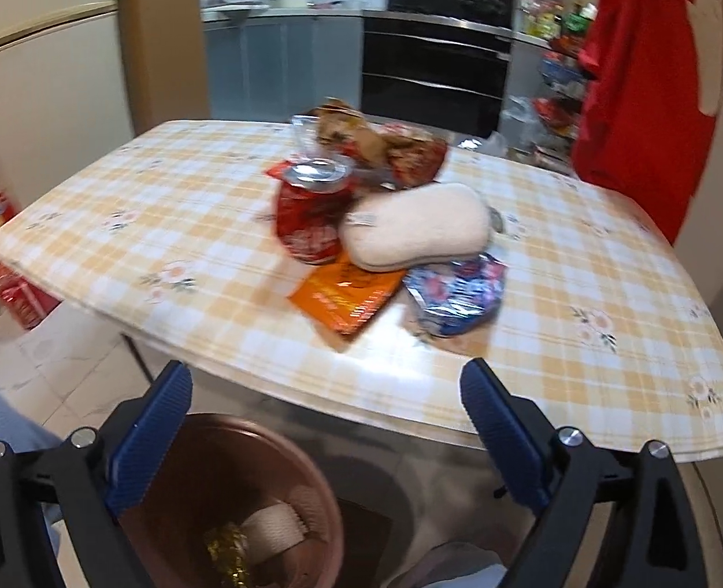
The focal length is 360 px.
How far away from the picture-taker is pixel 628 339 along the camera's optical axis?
319 millimetres

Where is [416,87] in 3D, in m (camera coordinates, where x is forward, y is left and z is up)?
(1.876, -0.359, 1.238)

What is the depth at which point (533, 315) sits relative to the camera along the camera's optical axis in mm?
340

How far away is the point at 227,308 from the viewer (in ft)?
1.046

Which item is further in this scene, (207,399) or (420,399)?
(207,399)

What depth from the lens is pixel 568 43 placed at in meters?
0.956

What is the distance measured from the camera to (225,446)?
0.370 metres

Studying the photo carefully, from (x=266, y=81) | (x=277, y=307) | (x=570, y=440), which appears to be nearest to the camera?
(x=570, y=440)

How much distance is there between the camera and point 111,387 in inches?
28.61

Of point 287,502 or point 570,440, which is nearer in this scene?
point 570,440

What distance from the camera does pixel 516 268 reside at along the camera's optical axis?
39.4 centimetres

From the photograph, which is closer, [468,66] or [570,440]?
[570,440]

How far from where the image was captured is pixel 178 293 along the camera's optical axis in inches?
12.87

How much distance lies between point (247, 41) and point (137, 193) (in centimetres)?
134.0

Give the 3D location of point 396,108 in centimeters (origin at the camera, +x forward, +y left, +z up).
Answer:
(201.6, -23.9, 115.7)

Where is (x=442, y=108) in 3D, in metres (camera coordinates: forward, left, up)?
(1.914, -0.515, 1.110)

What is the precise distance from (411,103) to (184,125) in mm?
1640

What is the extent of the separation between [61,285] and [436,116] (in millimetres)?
2144

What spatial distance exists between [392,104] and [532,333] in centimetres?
207.8

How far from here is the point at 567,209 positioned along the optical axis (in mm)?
522

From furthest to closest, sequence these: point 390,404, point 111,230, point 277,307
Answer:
point 111,230 > point 277,307 > point 390,404

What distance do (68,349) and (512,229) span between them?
1140 mm

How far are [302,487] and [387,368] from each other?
7.52 inches
